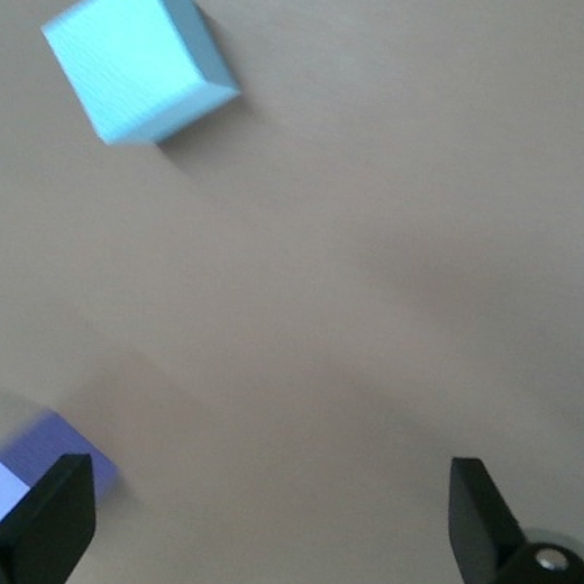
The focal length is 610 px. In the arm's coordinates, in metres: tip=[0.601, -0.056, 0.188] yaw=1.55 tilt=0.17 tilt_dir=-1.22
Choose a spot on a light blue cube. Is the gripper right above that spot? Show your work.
Light blue cube: at (136, 52)
Going straight down, the gripper lands at: (344, 320)
Error right in the picture ≈ -0.089 m
Error up in the picture ≈ 0.143 m
Picture right, in the arm's axes = (cos(yaw), sin(yaw)) = (cos(1.55), sin(1.55)) = (0.021, 1.000)
Picture up, in the arm's axes = (-sin(yaw), cos(yaw)) = (-1.000, 0.021)
Move = error right * picture right + error up * picture up = -0.089 * (0.021, 1.000) + 0.143 * (-1.000, 0.021) = (-0.145, -0.086) m
Goal = tip + move = (0.601, -0.056) + (-0.145, -0.086) = (0.456, -0.142) m
Distance to move = sqrt((-0.145)^2 + (-0.086)^2) = 0.169 m
Lined up (within 0.02 m)? 0.169 >= 0.02, so no
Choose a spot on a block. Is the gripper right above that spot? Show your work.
Block: at (11, 467)
Going straight down, the gripper lands at: (344, 320)
Error right in the picture ≈ -0.188 m
Error up in the picture ≈ -0.079 m
Picture right, in the arm's axes = (cos(yaw), sin(yaw)) = (cos(1.55), sin(1.55)) = (0.021, 1.000)
Picture up, in the arm's axes = (-sin(yaw), cos(yaw)) = (-1.000, 0.021)
Move = error right * picture right + error up * picture up = -0.188 * (0.021, 1.000) + (-0.079) * (-1.000, 0.021) = (0.075, -0.190) m
Goal = tip + move = (0.601, -0.056) + (0.075, -0.190) = (0.676, -0.246) m
Distance to move = sqrt(0.075^2 + (-0.190)^2) = 0.204 m
Lined up (within 0.02 m)? 0.204 >= 0.02, so no
